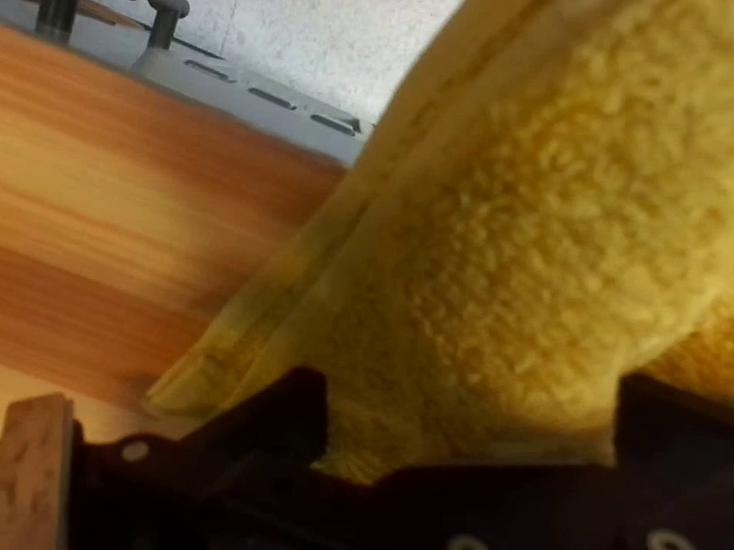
How far is the yellow cloth near 527,268 from where the picture was taken?
A) 22.1 cm
B) 10.3 cm
C) 2.2 cm
D) 4.8 cm
B) 10.3 cm
Let me know whether point 683,82 is farther from the camera than 4 cm.
A) No
B) Yes
B) Yes
How far apart, point to point, are the yellow cloth near 527,268 and point 283,283?
A) 8.0 cm
B) 5.1 cm
B) 5.1 cm
In this picture, how far from the camera is point 283,283?
A) 25.1 cm
B) 2.9 cm
C) 5.9 cm
D) 12.2 cm
D) 12.2 cm
Along the viewing direction, how far away is point 151,423?
A) 13.8 cm
B) 6.4 cm
C) 2.9 cm
D) 1.4 cm
A) 13.8 cm
Can you tell me whether point 656,238 or point 30,517 is closer to the camera?
A) point 30,517
B) point 656,238
A) point 30,517
